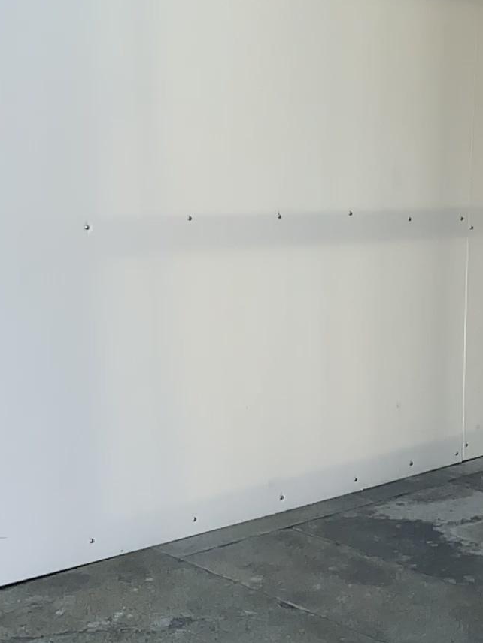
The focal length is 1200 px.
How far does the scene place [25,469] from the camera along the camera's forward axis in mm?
3734

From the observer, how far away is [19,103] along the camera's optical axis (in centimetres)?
357

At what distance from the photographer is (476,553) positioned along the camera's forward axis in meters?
3.98

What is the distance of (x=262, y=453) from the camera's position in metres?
4.41

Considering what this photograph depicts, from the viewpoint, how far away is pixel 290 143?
4.33 metres

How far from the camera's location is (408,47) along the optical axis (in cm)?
473

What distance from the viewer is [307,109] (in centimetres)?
437

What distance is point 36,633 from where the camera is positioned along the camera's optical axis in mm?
3372

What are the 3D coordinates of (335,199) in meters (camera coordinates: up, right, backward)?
(0.46, 0.36, -4.53)

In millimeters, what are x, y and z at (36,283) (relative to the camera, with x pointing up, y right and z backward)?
(114, -619, -3696)

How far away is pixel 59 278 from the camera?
3754 mm
